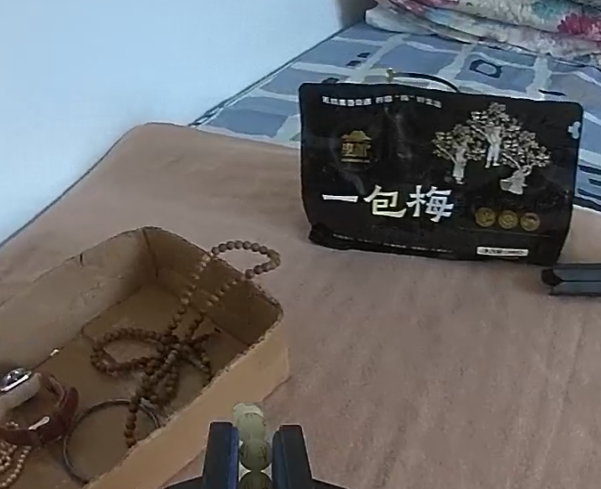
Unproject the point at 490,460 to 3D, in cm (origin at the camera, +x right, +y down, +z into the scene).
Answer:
(12.3, 13.3, 31.4)

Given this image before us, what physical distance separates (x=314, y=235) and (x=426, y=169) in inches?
4.82

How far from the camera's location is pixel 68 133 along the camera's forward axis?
23.50 inches

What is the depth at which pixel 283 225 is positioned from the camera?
0.527m

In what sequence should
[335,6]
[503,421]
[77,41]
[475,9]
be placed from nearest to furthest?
[503,421]
[77,41]
[475,9]
[335,6]

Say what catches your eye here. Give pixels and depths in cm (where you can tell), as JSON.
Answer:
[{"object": "dark bangle", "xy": [99, 442]}, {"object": "shallow cardboard box", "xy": [250, 379], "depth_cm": 33.2}, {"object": "black snack bag", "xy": [437, 183], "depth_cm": 44.9}, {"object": "watch", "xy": [28, 397], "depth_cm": 35.1}, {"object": "brown bead necklace", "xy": [161, 353]}]

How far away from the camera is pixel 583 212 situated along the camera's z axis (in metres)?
0.515

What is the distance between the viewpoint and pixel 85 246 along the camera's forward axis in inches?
20.42

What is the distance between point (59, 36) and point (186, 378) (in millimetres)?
422

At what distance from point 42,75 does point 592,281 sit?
585 mm

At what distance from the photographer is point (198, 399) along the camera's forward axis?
0.961 ft

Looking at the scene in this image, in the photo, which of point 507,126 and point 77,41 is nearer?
point 507,126

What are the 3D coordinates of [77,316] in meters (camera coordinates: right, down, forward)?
(-0.177, 0.056, 0.410)

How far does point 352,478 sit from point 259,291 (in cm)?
13.4

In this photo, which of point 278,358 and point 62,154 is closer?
point 278,358

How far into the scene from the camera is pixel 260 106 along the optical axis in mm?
795

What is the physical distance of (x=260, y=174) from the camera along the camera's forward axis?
602 millimetres

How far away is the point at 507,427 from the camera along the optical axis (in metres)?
0.333
